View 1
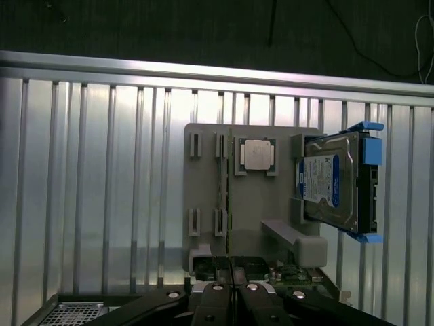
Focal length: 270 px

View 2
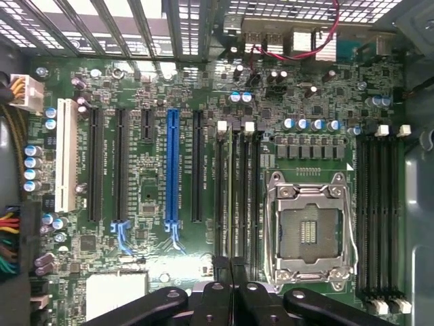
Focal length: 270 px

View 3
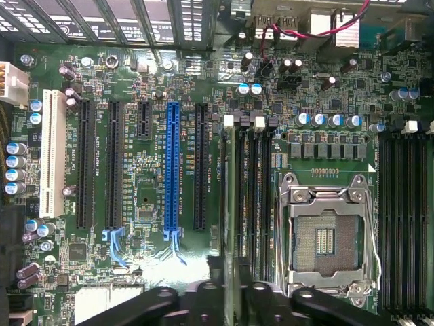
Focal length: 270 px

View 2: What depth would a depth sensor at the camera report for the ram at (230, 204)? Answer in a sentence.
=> Seen from the camera, the ram at (230, 204) lies at a depth of 22.3 centimeters.
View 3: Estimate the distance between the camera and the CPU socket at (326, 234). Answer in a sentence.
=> The image puts the CPU socket at (326, 234) at a depth of 20.3 centimeters.
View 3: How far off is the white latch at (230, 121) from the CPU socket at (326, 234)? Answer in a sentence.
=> The vector from the CPU socket at (326, 234) to the white latch at (230, 121) has a length of 11.3 centimeters.
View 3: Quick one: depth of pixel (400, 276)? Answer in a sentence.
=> The estimated depth of pixel (400, 276) from the camera is 20.7 centimeters.
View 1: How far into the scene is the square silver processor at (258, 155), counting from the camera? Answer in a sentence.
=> Measured from the camera, the square silver processor at (258, 155) is 38.7 centimeters away.
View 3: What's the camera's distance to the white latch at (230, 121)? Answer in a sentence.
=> The white latch at (230, 121) lies at roughly 18.3 centimeters from the camera.
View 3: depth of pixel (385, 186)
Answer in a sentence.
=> The z-distance from the camera to pixel (385, 186) is 20.9 centimeters.
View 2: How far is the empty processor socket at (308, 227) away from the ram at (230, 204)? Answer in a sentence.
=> The empty processor socket at (308, 227) and the ram at (230, 204) are 7.1 centimeters apart.
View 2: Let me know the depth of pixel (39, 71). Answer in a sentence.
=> The z-distance from the camera to pixel (39, 71) is 21.4 centimeters.
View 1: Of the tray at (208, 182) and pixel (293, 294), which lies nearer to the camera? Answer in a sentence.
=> Measured from the camera, the closer of the tray at (208, 182) and pixel (293, 294) is pixel (293, 294).
